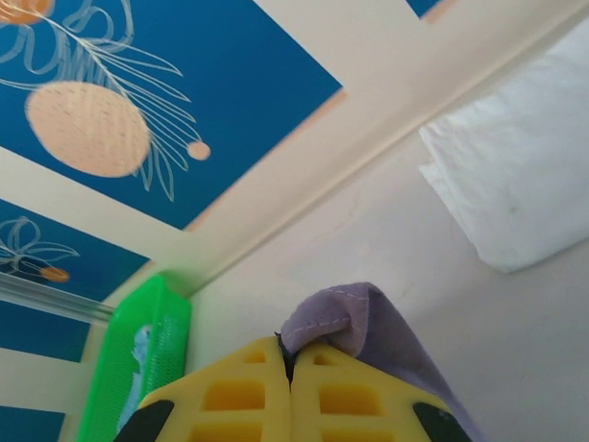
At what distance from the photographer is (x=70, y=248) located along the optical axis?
29.99 inches

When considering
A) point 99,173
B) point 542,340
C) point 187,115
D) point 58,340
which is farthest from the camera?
point 58,340

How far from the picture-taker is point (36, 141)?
56.2cm

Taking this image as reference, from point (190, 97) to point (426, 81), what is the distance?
1.093ft

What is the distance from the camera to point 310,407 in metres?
0.062

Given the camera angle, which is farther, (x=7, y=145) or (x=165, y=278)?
(x=165, y=278)

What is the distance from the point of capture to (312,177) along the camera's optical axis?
0.660m

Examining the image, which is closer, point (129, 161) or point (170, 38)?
point (170, 38)

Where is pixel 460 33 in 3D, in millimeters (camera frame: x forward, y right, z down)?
(488, 214, -242)

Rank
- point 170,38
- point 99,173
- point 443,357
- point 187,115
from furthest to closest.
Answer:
point 99,173 → point 187,115 → point 170,38 → point 443,357

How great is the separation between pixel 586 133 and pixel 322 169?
363mm

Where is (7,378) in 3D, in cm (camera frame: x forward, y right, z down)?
(74.6, -58.4, 31.9)

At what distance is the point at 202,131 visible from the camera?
1.876 ft

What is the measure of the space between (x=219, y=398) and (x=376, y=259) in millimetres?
471

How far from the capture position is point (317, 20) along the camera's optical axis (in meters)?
0.463

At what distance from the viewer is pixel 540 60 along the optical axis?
1.490 feet

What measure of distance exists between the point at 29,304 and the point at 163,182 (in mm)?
497

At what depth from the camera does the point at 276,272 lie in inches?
26.69

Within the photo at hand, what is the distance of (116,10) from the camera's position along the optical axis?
0.437 m

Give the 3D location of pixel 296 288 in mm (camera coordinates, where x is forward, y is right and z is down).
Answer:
(619, 3, 111)

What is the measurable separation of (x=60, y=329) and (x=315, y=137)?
2.452ft

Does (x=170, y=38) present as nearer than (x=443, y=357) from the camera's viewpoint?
No

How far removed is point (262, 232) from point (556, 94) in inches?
20.33
